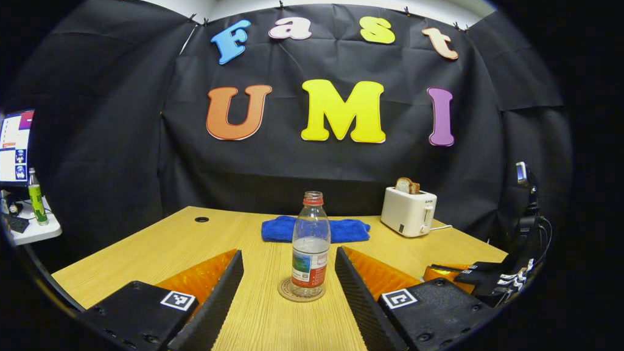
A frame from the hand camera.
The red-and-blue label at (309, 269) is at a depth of 26 centimetres.
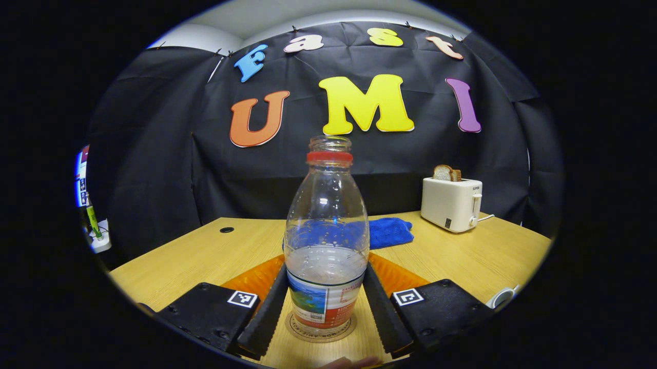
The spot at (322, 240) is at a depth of 9 centimetres.
